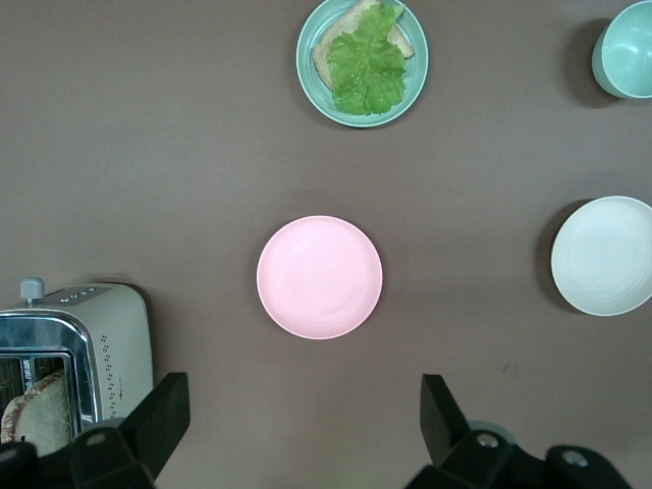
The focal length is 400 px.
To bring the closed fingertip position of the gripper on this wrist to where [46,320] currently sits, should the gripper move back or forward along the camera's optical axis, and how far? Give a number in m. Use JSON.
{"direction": "forward", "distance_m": 0.312}

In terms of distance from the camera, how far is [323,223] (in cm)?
63.1

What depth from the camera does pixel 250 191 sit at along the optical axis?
24.86 inches

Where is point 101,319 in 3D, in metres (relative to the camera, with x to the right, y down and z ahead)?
(-0.305, 0.094, 0.524)

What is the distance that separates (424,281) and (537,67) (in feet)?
1.261

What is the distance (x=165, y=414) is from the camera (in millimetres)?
129

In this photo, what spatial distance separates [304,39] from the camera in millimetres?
588

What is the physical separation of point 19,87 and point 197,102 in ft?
0.880

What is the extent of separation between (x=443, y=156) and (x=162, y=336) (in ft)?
1.799

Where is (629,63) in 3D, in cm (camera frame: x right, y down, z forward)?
(46.6, -28.8, 60.9)

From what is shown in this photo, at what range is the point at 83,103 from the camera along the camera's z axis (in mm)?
605

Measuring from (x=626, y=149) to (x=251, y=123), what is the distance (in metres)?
0.610

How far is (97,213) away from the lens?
24.65 inches

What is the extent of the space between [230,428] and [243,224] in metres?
0.353

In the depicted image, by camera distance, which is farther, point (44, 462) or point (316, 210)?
point (316, 210)

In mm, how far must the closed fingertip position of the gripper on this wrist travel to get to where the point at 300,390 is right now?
543

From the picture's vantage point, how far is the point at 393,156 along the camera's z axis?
63.2 cm

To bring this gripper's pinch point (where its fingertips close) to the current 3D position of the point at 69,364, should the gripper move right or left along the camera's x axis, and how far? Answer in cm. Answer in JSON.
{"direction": "left", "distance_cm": 31.2}

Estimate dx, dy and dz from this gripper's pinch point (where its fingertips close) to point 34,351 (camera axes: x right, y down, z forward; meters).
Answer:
(-0.351, 0.064, 0.314)

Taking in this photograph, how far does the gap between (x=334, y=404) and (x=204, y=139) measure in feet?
1.611

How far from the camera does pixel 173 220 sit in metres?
0.632

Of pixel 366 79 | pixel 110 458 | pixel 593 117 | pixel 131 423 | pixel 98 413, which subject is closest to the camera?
pixel 110 458

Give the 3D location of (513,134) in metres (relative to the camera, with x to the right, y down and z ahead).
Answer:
(0.298, -0.184, 0.633)

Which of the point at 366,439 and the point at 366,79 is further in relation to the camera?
the point at 366,439

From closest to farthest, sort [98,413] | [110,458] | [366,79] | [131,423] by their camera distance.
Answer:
[110,458] < [131,423] < [98,413] < [366,79]

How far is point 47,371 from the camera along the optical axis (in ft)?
1.631

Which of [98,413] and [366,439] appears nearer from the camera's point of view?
[98,413]
